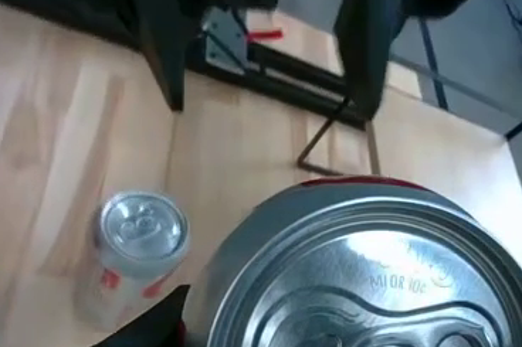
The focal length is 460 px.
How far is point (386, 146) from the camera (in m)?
0.412
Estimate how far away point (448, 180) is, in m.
0.435
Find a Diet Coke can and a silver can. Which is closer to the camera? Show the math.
Diet Coke can: pixel (139, 242), depth ≈ 28.3 cm
Silver can: pixel (369, 337), depth ≈ 7.0 cm
Comparison: 7.0 < 28.3
Answer: silver can
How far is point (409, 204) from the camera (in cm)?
7.3
